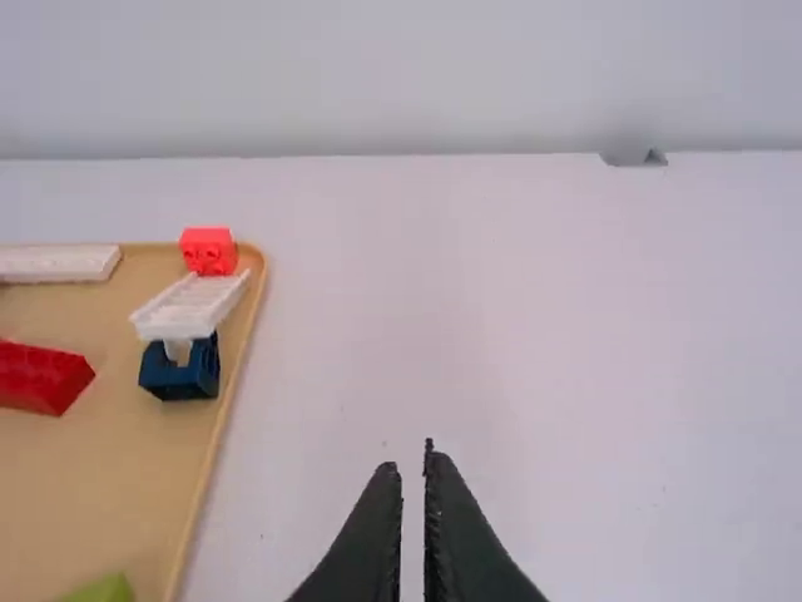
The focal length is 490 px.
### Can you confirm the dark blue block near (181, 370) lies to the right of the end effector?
no

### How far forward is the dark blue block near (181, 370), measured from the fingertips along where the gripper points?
15.1 cm

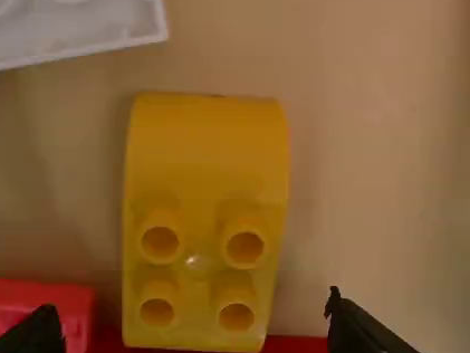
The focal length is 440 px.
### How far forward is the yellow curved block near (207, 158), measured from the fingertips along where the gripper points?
0.8 cm

